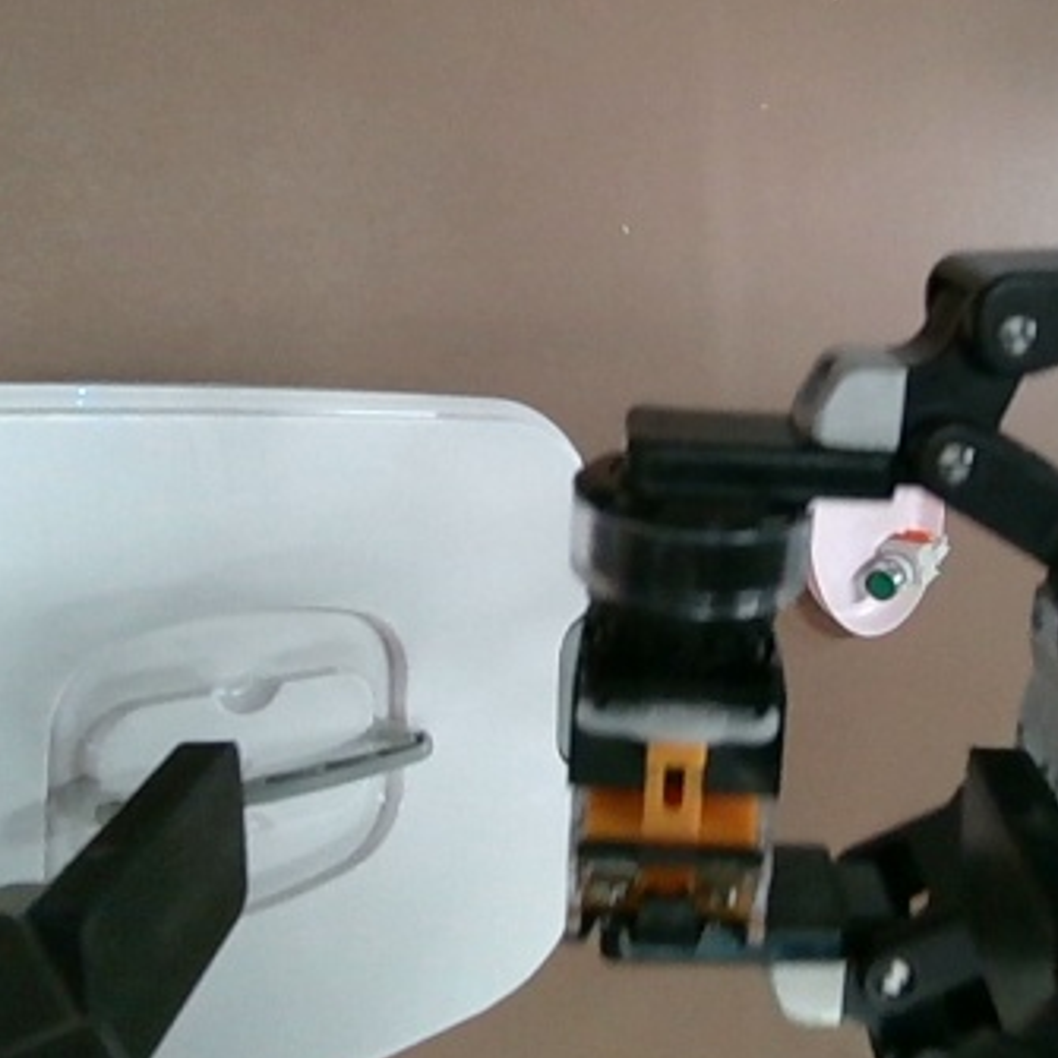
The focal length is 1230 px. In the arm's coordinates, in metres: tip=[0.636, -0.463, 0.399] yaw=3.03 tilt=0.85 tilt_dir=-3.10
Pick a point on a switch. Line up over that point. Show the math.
Switch: pixel (677, 718)
Going straight down, the gripper lands at: (595, 812)
Error right in the picture ≈ 0.007 m
Error up in the picture ≈ 0.013 m
Picture right, in the arm's axes = (cos(yaw), sin(yaw)) = (cos(3.03), sin(3.03)) = (-0.994, 0.111)
Picture up, in the arm's axes = (-sin(yaw), cos(yaw)) = (-0.111, -0.994)
Move = error right × picture right + error up × picture up = 0.007 × (-0.994, 0.111) + 0.013 × (-0.111, -0.994) = (-0.008, -0.012) m
Target = tip + move = (0.636, -0.463) + (-0.008, -0.012) = (0.628, -0.475) m
Length of the move = √((-0.008)² + (-0.012)²) = 0.014 m
Lined up before the move (within 0.02 m)? 0.014 < 0.02, so yes
